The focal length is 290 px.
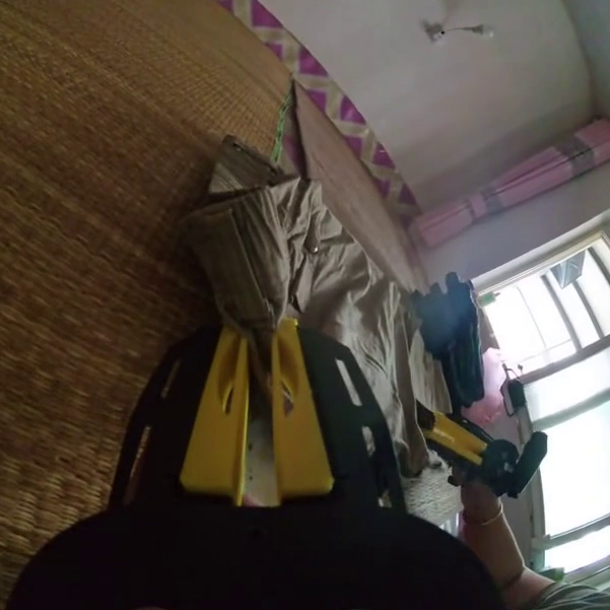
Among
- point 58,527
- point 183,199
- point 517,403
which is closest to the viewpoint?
point 58,527

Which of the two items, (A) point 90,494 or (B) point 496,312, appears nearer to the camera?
(A) point 90,494

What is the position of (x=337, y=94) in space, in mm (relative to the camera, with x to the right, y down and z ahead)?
(247, -1347, 1569)

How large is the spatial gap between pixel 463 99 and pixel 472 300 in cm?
169.2

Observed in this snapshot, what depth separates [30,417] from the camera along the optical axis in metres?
0.088

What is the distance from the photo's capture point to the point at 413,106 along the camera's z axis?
1.644 meters

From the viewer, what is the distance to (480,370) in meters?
0.899

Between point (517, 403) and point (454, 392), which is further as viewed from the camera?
point (517, 403)

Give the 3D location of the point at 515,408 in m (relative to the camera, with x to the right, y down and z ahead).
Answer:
(1.291, 0.599, 1.417)

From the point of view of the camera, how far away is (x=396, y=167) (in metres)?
2.046

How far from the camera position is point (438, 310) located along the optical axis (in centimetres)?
95.0

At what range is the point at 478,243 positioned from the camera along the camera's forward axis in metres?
2.017

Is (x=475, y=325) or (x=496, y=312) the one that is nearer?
(x=475, y=325)

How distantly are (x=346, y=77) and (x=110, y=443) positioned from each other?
2.074 m

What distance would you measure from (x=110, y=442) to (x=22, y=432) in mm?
47

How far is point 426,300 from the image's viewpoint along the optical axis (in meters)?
0.996

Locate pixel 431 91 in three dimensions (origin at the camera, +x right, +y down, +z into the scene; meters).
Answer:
(0.904, -1.433, 1.547)

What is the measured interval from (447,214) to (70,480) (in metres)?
2.454

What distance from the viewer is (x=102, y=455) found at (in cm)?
11.2

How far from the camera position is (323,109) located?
1.636 metres

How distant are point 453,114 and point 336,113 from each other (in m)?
0.866

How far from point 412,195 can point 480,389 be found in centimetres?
181.0

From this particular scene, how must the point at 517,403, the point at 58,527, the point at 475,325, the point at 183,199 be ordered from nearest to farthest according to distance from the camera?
the point at 58,527, the point at 183,199, the point at 475,325, the point at 517,403
